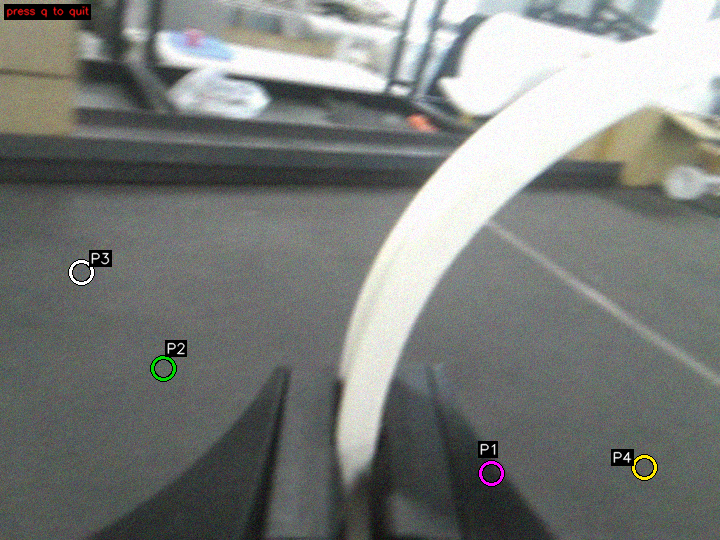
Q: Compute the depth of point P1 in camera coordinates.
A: Roughly 8.2 centimetres
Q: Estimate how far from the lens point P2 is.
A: Roughly 58.6 centimetres
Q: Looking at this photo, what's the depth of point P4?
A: Roughly 60.2 centimetres
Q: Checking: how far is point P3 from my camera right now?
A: Roughly 70.4 centimetres
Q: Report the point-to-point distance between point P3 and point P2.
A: Roughly 20.6 centimetres
